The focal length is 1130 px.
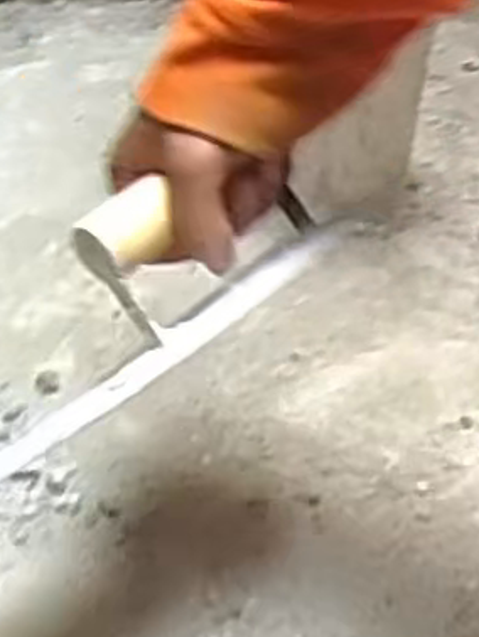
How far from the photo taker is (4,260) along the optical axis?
85.1 centimetres

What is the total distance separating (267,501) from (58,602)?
136 mm

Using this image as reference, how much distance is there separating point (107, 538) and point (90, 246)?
0.210 meters

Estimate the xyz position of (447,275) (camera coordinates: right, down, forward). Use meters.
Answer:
(0.157, -0.034, 0.884)

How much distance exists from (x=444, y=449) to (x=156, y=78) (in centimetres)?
33.6

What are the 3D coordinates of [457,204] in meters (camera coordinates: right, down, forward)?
(0.184, -0.097, 0.974)

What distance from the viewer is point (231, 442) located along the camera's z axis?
2.321 feet

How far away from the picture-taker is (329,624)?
23.86 inches

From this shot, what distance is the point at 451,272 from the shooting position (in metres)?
0.888

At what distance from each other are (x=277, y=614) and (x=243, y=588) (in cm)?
2.4

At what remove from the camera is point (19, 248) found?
0.866 metres

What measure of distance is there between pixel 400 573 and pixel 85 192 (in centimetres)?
44.1

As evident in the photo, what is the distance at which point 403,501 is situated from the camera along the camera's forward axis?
683 millimetres

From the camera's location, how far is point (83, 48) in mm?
1196

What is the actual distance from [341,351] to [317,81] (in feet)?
1.056

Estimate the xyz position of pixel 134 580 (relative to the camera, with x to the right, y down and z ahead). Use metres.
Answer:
(-0.057, 0.137, 0.621)

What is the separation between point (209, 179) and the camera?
48.9 centimetres

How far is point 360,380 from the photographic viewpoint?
0.768 m
